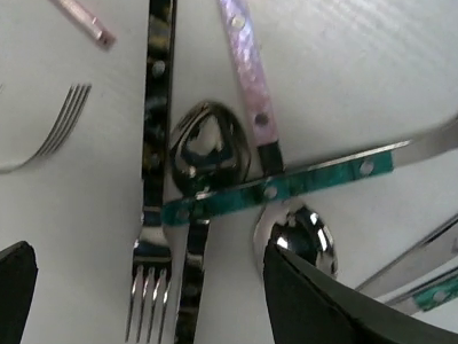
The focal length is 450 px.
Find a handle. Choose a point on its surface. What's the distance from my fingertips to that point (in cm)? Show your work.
Where the fingertips would meet: pixel (148, 253), depth ~ 14.9 cm
Handle: pixel (262, 190), depth ~ 22.3 cm
Ahead = object depth - fingertip depth = 22.3 - 14.9 = 7.4 cm
Right of the fingertips ~ 5.4 cm
Down from the fingertips ~ -2.3 cm
Straight-line distance = sqrt(ahead**2 + right**2 + down**2) = sqrt(7.4**2 + 5.4**2 + (-2.3)**2) = 9.4 cm
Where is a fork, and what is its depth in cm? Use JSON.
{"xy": [71, 109], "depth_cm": 24.0}
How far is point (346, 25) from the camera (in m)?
0.204
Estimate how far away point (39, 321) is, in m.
0.297
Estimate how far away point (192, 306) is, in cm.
26.2
